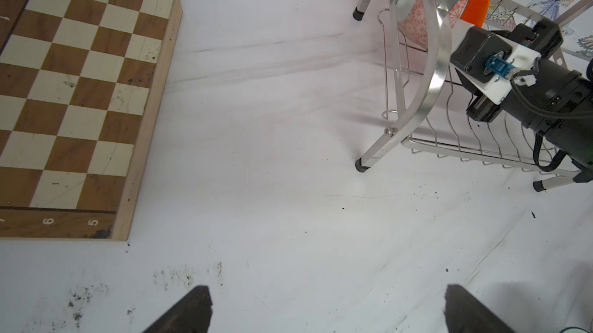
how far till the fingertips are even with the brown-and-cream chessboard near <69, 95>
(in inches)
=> Roughly 5.3 in.
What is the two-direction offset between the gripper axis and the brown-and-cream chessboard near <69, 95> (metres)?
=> Move 0.210 m to the left and 0.046 m up.
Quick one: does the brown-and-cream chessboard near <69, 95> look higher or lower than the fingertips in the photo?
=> The brown-and-cream chessboard near <69, 95> is higher in the photo.
